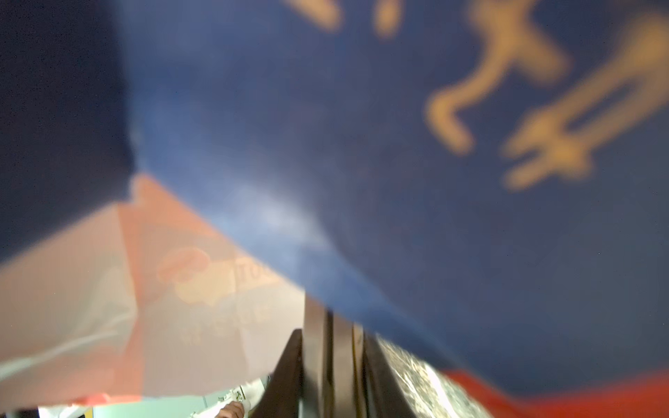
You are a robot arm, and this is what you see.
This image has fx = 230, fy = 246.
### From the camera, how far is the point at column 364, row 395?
Roughly 6.4 centimeters

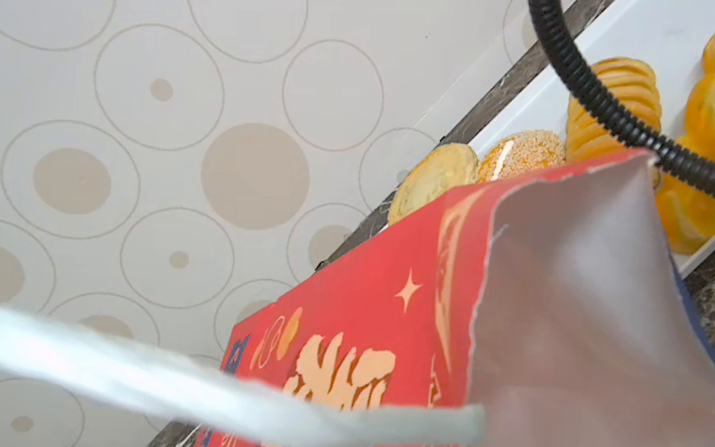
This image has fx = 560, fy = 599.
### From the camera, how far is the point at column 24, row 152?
Roughly 55.9 centimeters

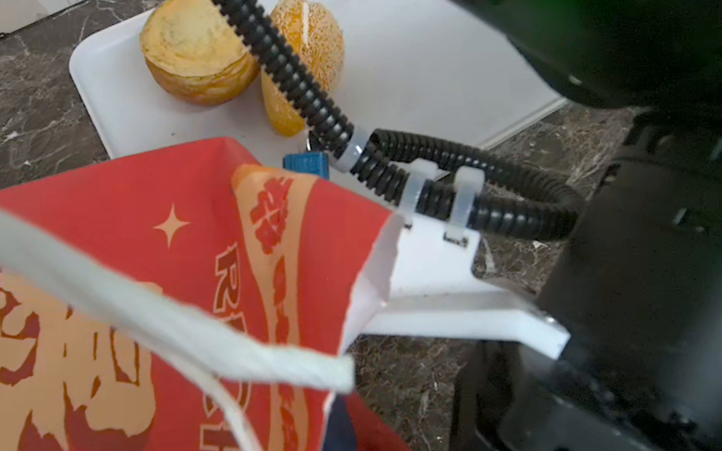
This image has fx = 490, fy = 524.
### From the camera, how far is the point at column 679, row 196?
Roughly 11.0 centimeters

